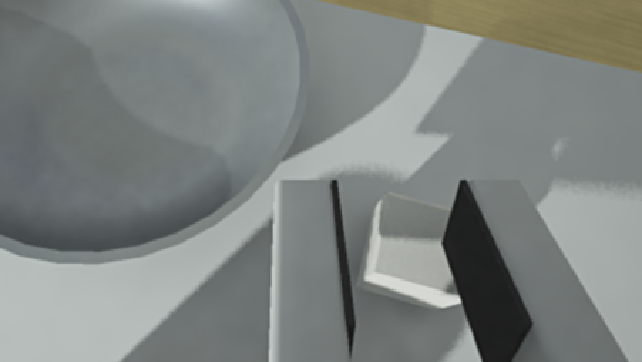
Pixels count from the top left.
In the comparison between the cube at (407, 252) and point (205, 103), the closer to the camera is the cube at (407, 252).
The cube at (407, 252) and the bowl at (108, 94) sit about 11.0 centimetres from each other.
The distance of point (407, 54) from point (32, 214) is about 13.5 centimetres.
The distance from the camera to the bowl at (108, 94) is 15.2 centimetres.
